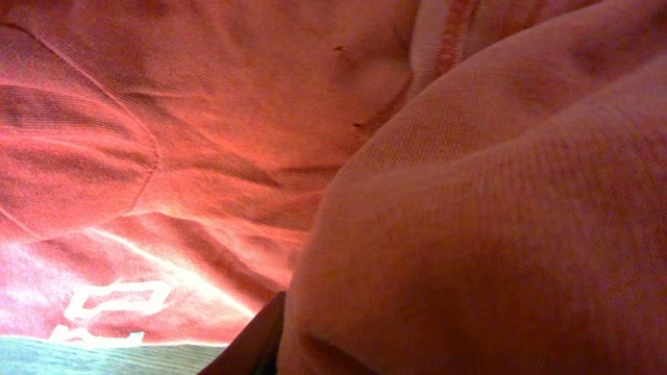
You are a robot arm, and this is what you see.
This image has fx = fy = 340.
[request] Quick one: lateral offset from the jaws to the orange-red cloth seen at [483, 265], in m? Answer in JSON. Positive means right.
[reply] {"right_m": 0.032}
